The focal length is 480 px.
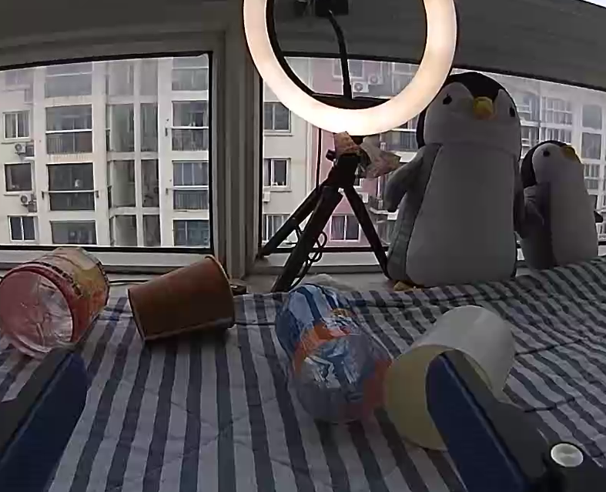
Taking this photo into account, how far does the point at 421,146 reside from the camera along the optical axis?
2.054 ft

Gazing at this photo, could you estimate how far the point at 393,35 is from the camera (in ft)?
1.89

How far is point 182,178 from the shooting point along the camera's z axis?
66.0cm

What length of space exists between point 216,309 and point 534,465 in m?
0.36

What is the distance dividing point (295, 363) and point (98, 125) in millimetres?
491

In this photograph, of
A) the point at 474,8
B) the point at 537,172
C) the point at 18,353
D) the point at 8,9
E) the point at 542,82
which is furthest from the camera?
the point at 542,82

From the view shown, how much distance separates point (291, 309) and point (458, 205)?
30.5 cm

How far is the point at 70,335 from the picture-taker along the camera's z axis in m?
0.35

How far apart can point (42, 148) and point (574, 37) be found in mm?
853

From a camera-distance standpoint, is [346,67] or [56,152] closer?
[346,67]

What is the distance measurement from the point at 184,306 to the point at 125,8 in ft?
1.32

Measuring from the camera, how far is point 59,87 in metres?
0.60

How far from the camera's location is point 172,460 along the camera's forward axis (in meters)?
0.26

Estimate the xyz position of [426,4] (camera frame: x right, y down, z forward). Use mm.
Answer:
(124, -228, 404)

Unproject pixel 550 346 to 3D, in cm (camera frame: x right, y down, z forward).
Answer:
(23.9, 9.7, 40.6)

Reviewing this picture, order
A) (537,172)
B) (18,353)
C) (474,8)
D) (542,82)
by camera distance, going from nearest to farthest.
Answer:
(18,353) → (474,8) → (537,172) → (542,82)

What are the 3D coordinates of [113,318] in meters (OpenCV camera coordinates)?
(-0.191, 0.076, 0.455)

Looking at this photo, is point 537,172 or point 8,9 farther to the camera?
point 537,172

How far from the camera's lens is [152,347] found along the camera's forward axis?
40.2 centimetres

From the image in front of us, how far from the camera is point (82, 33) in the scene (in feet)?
1.75

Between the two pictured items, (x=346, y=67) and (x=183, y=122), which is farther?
(x=183, y=122)

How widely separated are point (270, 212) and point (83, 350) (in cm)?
36.1

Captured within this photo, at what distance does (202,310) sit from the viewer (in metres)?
0.41
